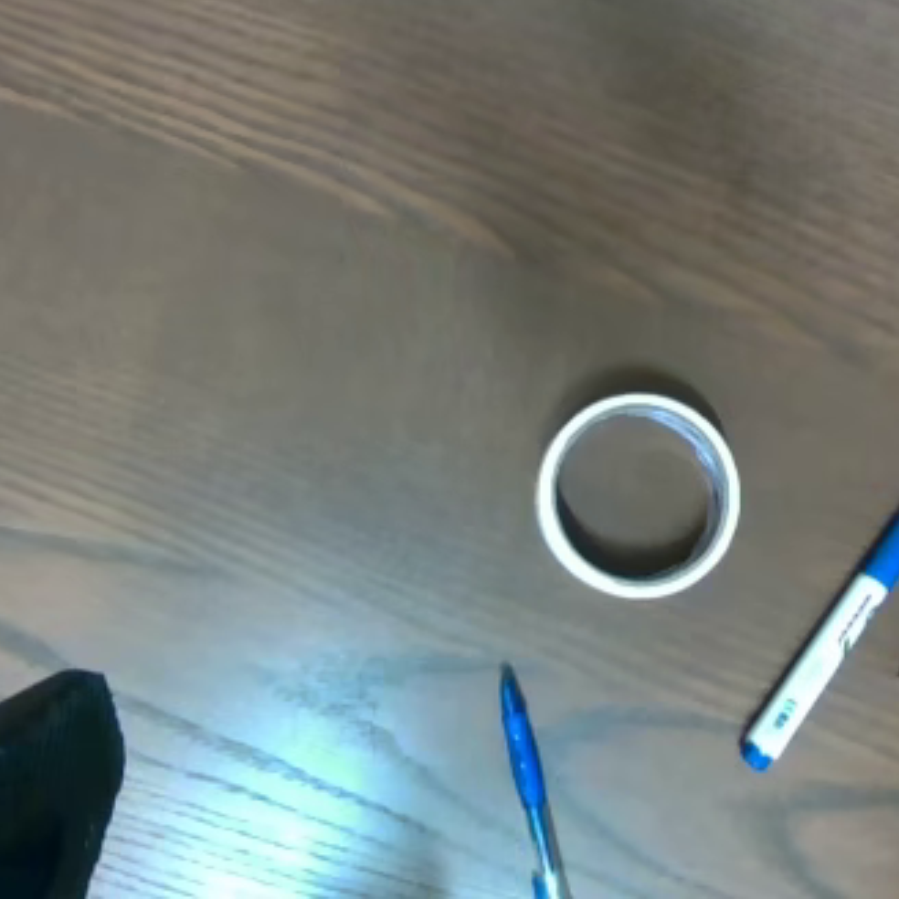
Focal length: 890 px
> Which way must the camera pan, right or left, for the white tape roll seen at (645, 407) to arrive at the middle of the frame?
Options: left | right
right
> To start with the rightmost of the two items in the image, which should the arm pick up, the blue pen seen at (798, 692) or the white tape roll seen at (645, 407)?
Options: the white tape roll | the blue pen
the blue pen
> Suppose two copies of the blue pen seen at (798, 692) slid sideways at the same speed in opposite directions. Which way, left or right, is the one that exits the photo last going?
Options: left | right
left
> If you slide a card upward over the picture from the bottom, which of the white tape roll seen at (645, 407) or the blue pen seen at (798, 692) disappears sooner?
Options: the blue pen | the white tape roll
the blue pen
